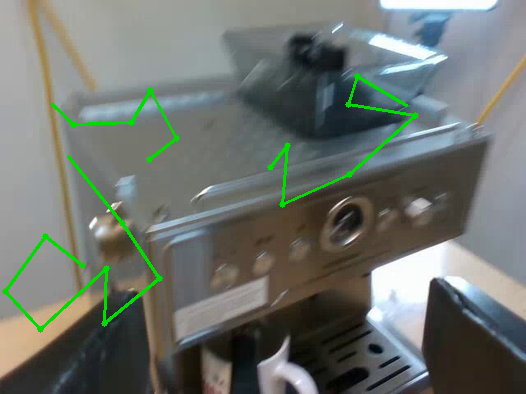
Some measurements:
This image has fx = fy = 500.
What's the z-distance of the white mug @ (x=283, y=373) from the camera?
440 millimetres.
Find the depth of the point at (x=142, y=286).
Estimated at 326 millimetres.
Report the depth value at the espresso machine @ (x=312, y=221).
That's 355 millimetres.
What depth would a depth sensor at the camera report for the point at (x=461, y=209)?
449 millimetres or so.
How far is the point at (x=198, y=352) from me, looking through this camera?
The depth is 494 millimetres.
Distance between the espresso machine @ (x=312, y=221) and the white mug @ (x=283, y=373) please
About 161 millimetres apart.
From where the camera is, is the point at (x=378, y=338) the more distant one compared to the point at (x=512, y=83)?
no
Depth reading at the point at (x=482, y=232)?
That's 1544 millimetres.
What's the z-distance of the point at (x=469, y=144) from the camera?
416 millimetres from the camera.
